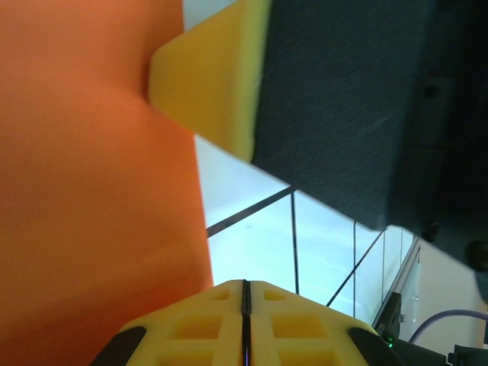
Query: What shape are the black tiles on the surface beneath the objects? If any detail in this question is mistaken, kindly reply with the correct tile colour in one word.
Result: White
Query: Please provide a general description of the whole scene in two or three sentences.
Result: The view is a tilted close-up over a pale tiled surface with dark lines between the tiles. A broad, smooth orange surface occupies the left side, while a dark grey object with a yellow end extends from the upper right. Yellow gripper parts appear at the bottom edge, and a cable is visible near the lower right corner.
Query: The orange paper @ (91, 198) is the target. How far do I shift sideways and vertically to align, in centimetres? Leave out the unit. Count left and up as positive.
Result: +4.1, +3.4
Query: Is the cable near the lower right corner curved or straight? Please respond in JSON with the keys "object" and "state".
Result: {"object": "cable", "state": "curved"}
